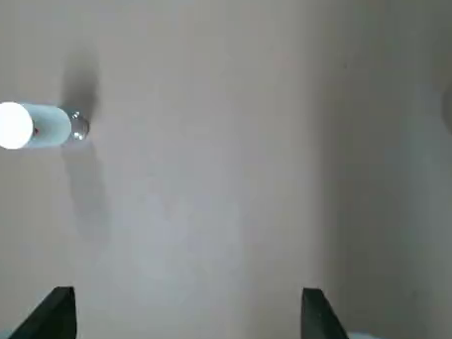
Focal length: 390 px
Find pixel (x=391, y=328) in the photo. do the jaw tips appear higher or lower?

Higher

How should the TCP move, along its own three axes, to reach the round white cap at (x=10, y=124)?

Left by 0.252 meters / up by 0.065 meters / forward by 0.333 meters

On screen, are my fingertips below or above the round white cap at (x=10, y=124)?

Below

